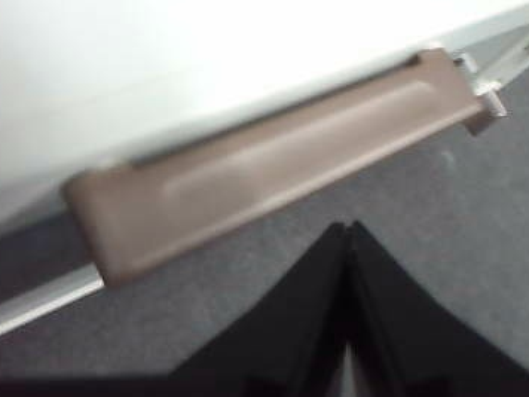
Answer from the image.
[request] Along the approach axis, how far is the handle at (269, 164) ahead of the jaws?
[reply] 51 mm.
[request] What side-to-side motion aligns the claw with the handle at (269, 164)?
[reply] 20 mm to the left.
